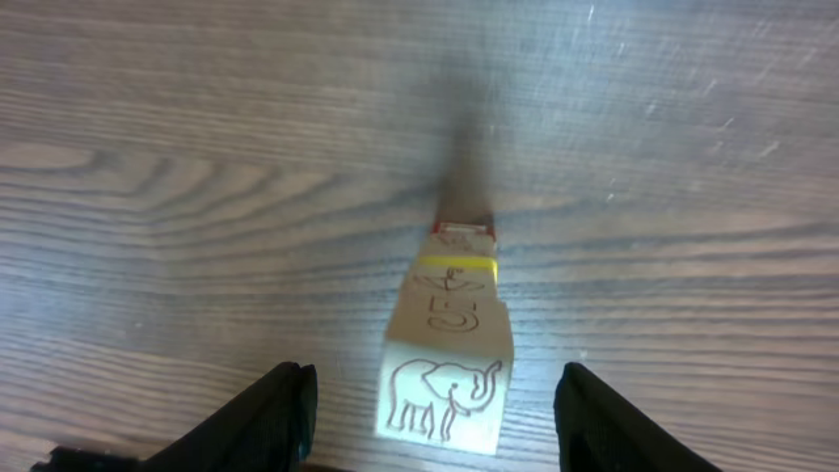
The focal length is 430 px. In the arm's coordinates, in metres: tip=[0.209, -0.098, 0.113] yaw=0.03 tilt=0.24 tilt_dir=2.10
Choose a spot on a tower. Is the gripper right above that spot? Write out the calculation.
Tower: at (446, 380)
Going straight down, the gripper lands at: (421, 368)
Error right in the picture ≈ 0.006 m
Error up in the picture ≈ -0.003 m
Picture right, in the arm's axes = (cos(yaw), sin(yaw)) = (cos(0.03), sin(0.03)) = (1.000, 0.030)
Picture up, in the arm's axes = (-sin(yaw), cos(yaw)) = (-0.030, 1.000)
Move = error right · picture right + error up · picture up = 0.006 · (1.000, 0.030) + (-0.003) · (-0.030, 1.000) = (0.006, -0.003) m
Target = tip + move = (0.209, -0.098) + (0.006, -0.003) = (0.215, -0.101) m
Length of the move = √(0.006² + (-0.003)²) = 0.007 m
Lined up (within 0.02 m)? 0.007 < 0.02, so yes
